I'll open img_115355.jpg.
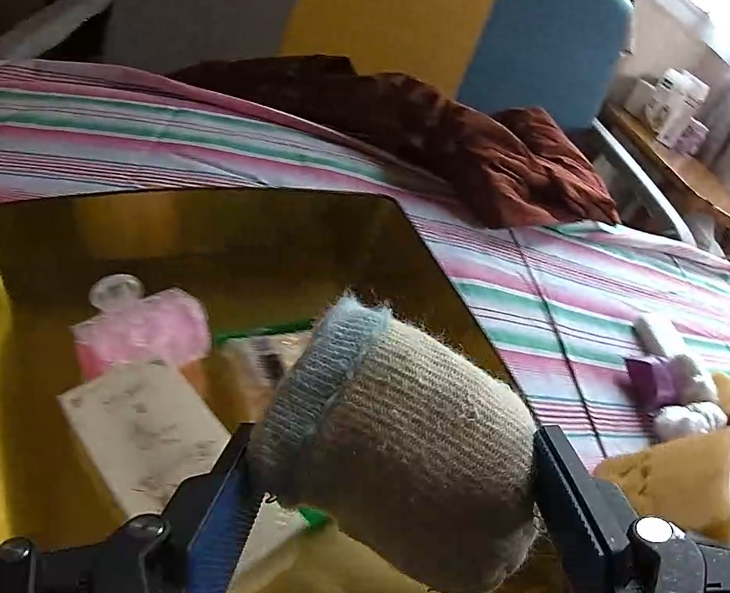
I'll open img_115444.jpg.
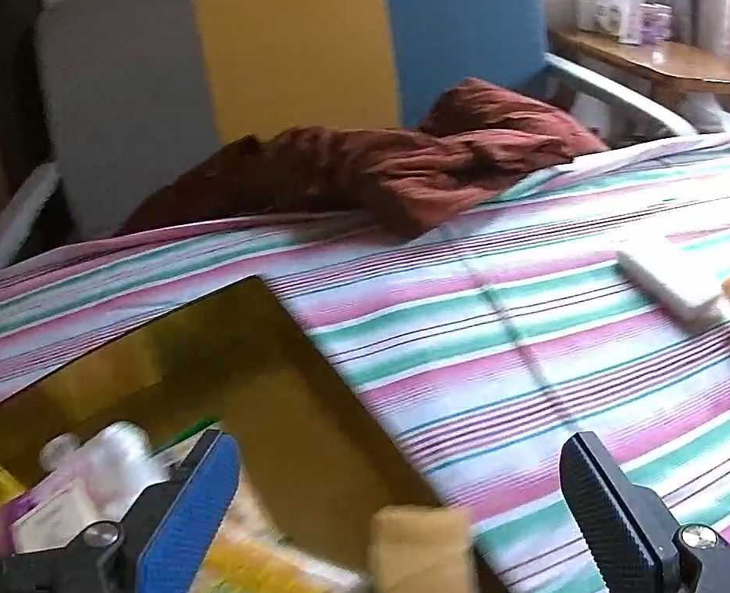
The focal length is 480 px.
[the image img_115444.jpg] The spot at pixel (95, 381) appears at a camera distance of 12 inches.
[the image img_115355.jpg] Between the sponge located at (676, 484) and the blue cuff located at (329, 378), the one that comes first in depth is the blue cuff.
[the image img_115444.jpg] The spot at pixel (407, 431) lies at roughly 11 inches from the camera.
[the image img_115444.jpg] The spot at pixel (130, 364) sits 12 inches from the camera.
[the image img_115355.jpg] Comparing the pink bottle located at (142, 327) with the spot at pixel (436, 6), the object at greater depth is the spot at pixel (436, 6).
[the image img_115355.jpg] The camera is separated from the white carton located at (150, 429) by 6 inches.
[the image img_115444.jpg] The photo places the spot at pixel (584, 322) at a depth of 13 inches.
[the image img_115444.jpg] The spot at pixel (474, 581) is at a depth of 7 inches.
